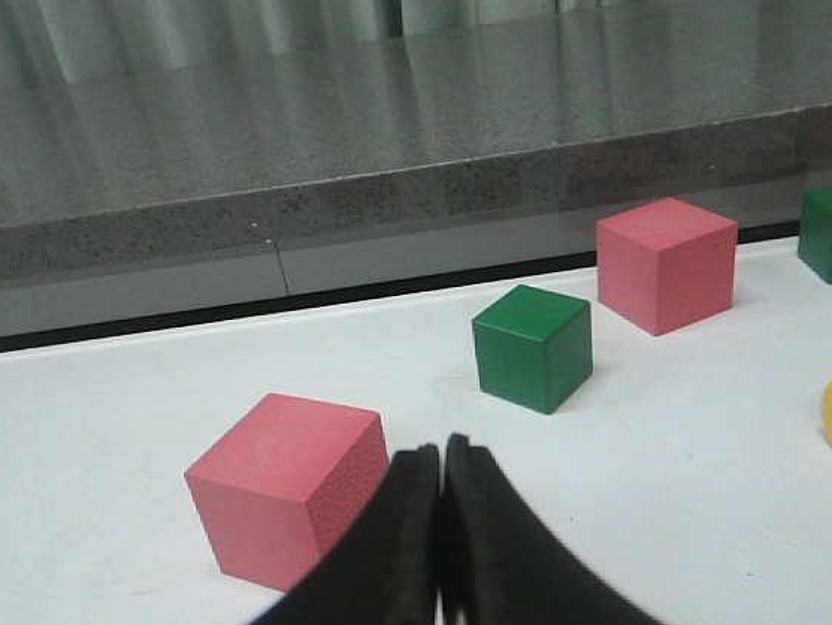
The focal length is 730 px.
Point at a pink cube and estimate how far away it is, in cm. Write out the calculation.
Position in the image: (278, 489)
Opposite edges: (215, 553), (359, 408)
Span in the image = sqrt((359 - 215)**2 + (553 - 408)**2) = 204 px
Physical span ~ 8.9 cm
Distance from the camera = focal length * physical span / span in the image = 730 * 8.9 / 204 = 31.8 cm
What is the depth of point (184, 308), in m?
0.55
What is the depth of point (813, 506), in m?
0.32
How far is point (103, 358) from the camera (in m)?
0.53
